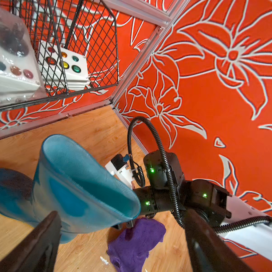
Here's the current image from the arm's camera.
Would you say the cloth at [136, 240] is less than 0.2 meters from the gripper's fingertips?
No.

